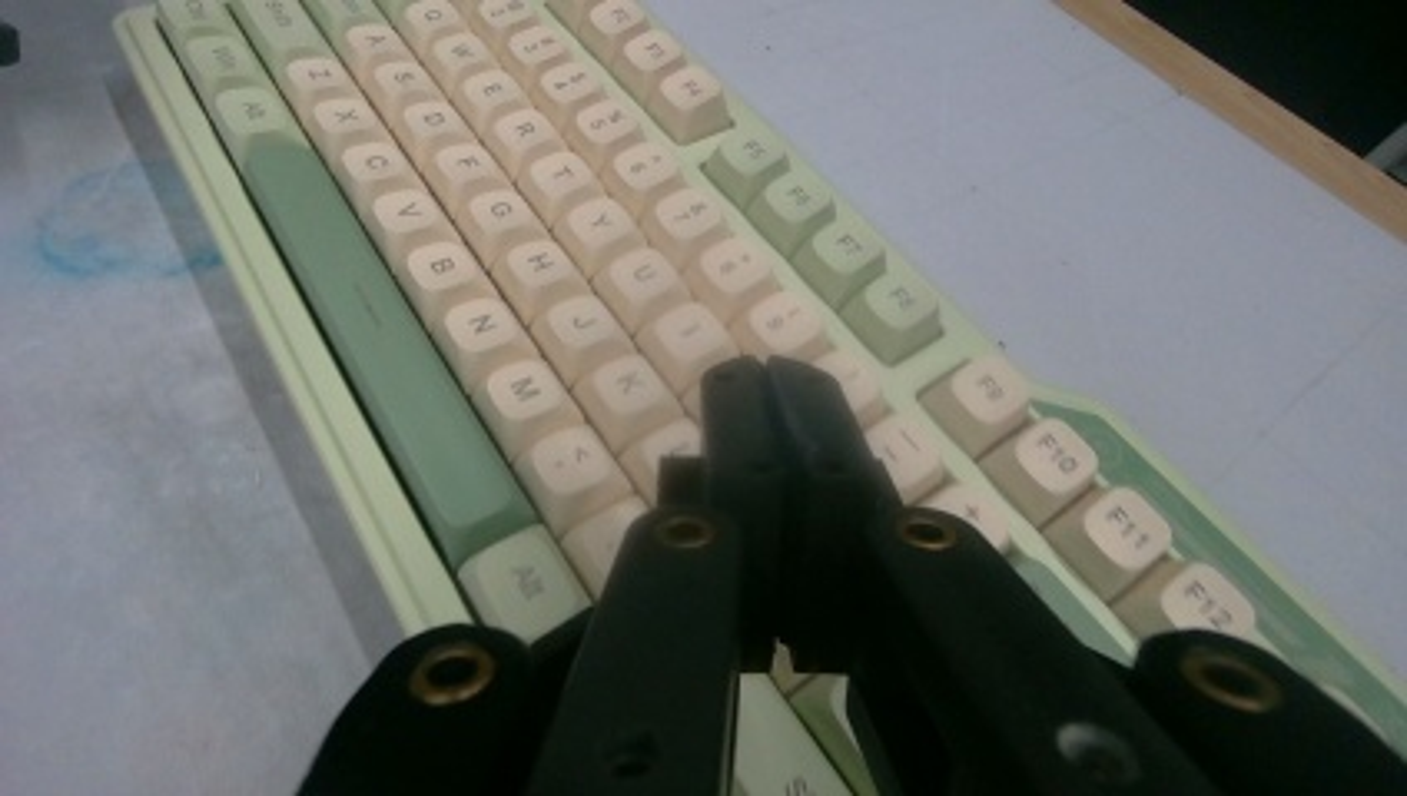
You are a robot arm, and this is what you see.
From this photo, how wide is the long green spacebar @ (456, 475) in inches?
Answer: 0.6 in
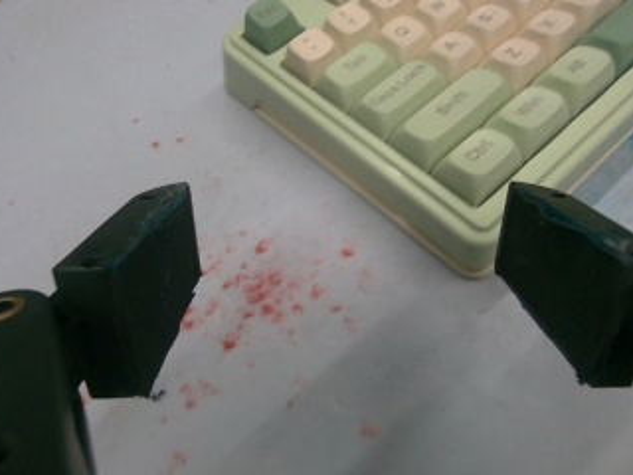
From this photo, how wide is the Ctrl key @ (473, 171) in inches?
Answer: 0.9 in
